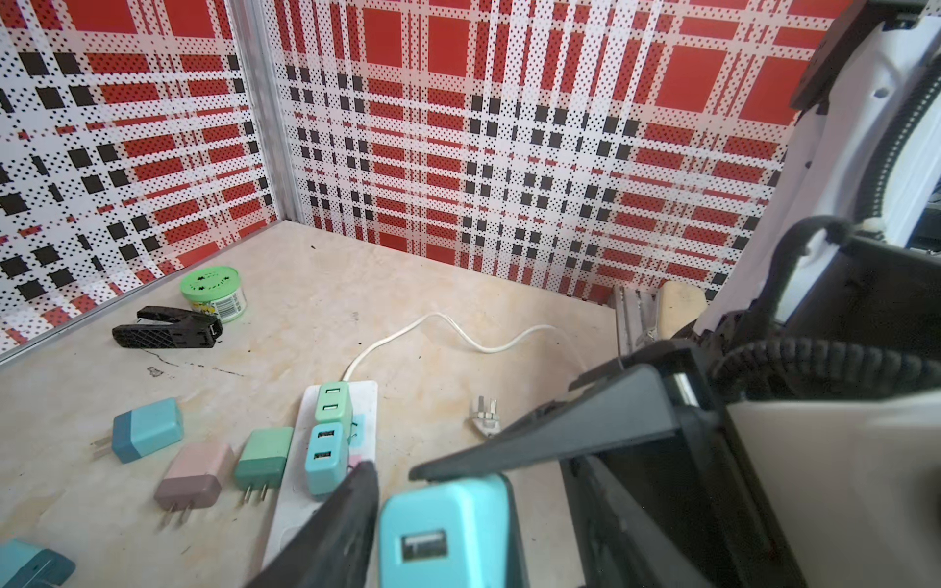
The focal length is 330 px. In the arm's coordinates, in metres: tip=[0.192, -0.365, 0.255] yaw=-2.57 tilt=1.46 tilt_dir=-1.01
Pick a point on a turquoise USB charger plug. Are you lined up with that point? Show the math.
Turquoise USB charger plug: at (148, 427)
Going straight down, the gripper lands at: (475, 481)
Offset right in the image ≈ -0.300 m
Offset up in the image ≈ 0.151 m
Image right, in the arm's axes = (cos(yaw), sin(yaw)) = (cos(-2.57), sin(-2.57)) = (-0.841, -0.541)
Image up, in the arm's axes = (-sin(yaw), cos(yaw)) = (0.541, -0.841)
Move = offset right × image right + offset up × image up = -0.300 × (-0.841, -0.541) + 0.151 × (0.541, -0.841) = (0.334, 0.035) m
New position = tip + move = (0.192, -0.365) + (0.334, 0.035) = (0.526, -0.330) m
Length of the move = √(0.334² + 0.035²) = 0.336 m
Lined up (within 0.02 m)? 0.336 ≥ 0.02, so no
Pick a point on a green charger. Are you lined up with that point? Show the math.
Green charger: at (260, 470)
Going straight down, the gripper lands at: (475, 481)
Offset right in the image ≈ -0.180 m
Offset up in the image ≈ 0.119 m
Image right, in the arm's axes = (cos(yaw), sin(yaw)) = (cos(-2.57), sin(-2.57)) = (-0.841, -0.541)
Image up, in the arm's axes = (-sin(yaw), cos(yaw)) = (0.541, -0.841)
Move = offset right × image right + offset up × image up = -0.180 × (-0.841, -0.541) + 0.119 × (0.541, -0.841) = (0.216, -0.003) m
New position = tip + move = (0.192, -0.365) + (0.216, -0.003) = (0.408, -0.368) m
Length of the move = √(0.216² + (-0.003)²) = 0.216 m
Lined up (within 0.02 m)? 0.216 ≥ 0.02, so no
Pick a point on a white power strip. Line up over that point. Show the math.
White power strip: at (295, 505)
Going straight down, the gripper lands at: (475, 481)
Offset right in the image ≈ -0.135 m
Offset up in the image ≈ 0.091 m (measured parallel to the ground, though from here the point appears below the landing spot)
Image right, in the arm's axes = (cos(yaw), sin(yaw)) = (cos(-2.57), sin(-2.57)) = (-0.841, -0.541)
Image up, in the arm's axes = (-sin(yaw), cos(yaw)) = (0.541, -0.841)
Move = offset right × image right + offset up × image up = -0.135 × (-0.841, -0.541) + 0.091 × (0.541, -0.841) = (0.163, -0.003) m
New position = tip + move = (0.192, -0.365) + (0.163, -0.003) = (0.355, -0.368) m
Length of the move = √(0.163² + (-0.003)²) = 0.163 m
Lined up before moving (within 0.02 m)? 0.163 ≥ 0.02, so no
